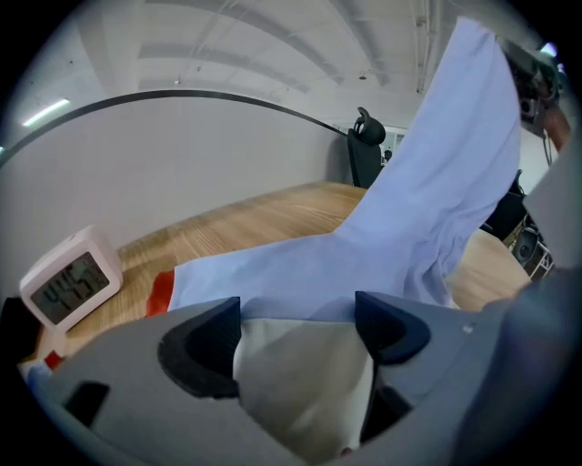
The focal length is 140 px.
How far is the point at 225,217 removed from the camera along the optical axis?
23.7cm

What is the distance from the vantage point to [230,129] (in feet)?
0.804

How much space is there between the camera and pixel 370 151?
0.676 metres

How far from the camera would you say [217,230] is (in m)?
0.199

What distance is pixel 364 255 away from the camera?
0.153 meters

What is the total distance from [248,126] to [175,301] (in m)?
0.362

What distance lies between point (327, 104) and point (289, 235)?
6.407m

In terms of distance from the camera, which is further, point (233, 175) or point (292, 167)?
point (292, 167)

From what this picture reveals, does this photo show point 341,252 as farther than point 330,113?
No

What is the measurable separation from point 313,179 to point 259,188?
11.00 inches

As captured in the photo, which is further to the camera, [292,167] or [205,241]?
[292,167]

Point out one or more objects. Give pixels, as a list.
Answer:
- sleeve [437,200]

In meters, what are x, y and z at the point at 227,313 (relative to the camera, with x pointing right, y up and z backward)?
(-0.039, -0.048, -0.066)

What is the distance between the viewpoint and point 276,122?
1.074 ft

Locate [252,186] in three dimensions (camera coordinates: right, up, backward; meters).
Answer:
(-0.118, 0.116, -0.347)

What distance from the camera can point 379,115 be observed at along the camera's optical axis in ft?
11.342

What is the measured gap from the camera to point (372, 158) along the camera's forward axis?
69.6cm

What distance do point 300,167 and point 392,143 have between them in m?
6.541
